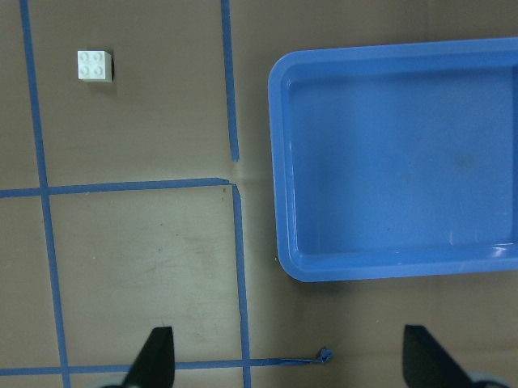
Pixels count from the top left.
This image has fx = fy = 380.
(1) For alignment with the white block, how should the TCP move across and up or down in its own frame? I need it in m. A rough figure will do.
Solution: 0.20 to the left, 0.18 up
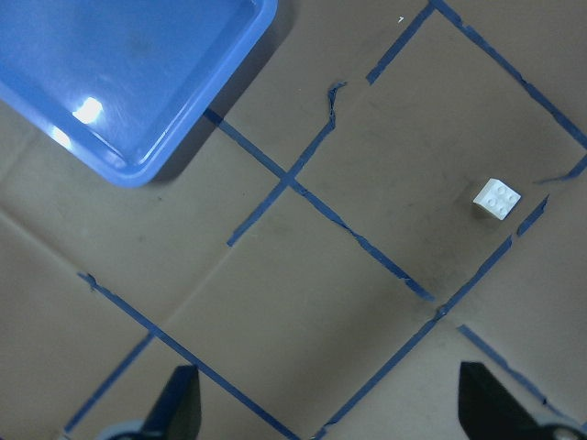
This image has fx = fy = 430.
(2) For alignment with the white block, how should the TCP move across and up or down in its own frame? I need it in m. A rough figure will do.
Solution: 0.20 to the right, 0.05 up
